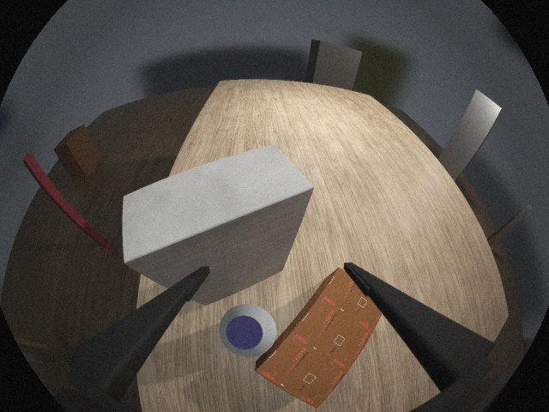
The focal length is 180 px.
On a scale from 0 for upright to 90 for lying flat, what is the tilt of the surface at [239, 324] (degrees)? 90
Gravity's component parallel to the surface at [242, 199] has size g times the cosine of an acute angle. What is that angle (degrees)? 90
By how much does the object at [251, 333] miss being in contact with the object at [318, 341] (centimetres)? 1.1
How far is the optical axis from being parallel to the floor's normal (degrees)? 37
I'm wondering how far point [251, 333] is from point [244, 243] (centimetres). 7.6
